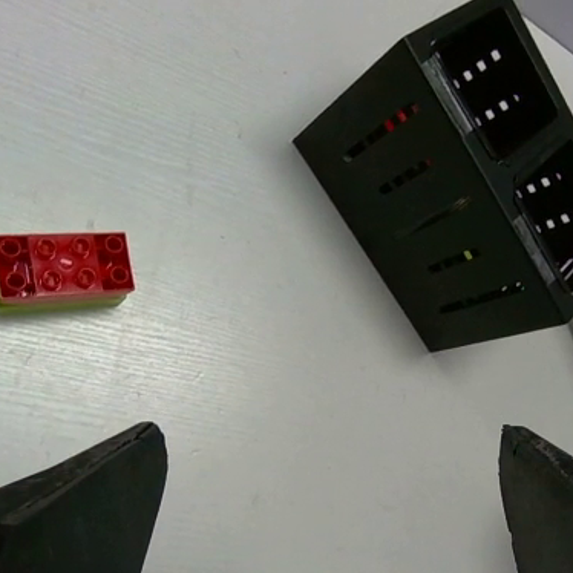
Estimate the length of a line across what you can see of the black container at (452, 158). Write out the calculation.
Physical span ≈ 18.5 cm
Opposite edges: (389, 51), (566, 320)
Span in the image = √((566 - 389)² + (320 - 51)²) = 322 px
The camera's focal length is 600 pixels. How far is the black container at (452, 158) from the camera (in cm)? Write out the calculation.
Depth = focal length · physical span / span in the image = 600 · 18.5 / 322 = 34.5 cm
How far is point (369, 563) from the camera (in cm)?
41.9
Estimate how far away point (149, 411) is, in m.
0.350
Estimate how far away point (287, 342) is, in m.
0.405
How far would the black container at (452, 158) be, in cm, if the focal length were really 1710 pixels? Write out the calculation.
Depth = focal length · physical span / span in the image = 1710 · 18.5 / 322 = 98.2 cm
